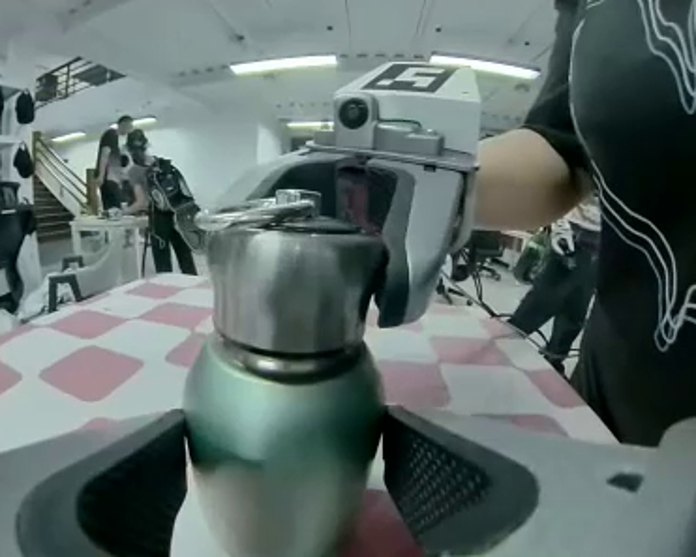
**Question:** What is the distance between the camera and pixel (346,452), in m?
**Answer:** I'd estimate 0.070 m.

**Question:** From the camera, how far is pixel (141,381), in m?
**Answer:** Depth: 0.182 m.

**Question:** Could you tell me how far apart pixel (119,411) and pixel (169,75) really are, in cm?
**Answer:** ~483.8 cm

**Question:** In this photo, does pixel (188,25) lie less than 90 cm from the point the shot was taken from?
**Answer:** Nope

